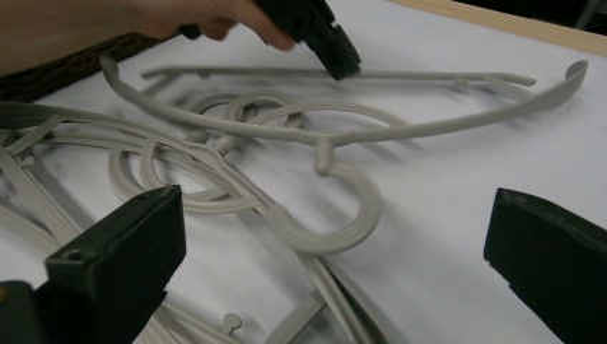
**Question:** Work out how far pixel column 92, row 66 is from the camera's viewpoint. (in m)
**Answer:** 0.347 m

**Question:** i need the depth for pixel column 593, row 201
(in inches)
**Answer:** 8.0 in

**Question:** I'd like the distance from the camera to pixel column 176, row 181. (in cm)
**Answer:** 24.2 cm

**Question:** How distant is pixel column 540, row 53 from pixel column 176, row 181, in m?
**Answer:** 0.371 m

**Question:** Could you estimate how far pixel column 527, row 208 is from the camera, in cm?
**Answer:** 7.5 cm

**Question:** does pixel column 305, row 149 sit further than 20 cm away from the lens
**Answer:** yes

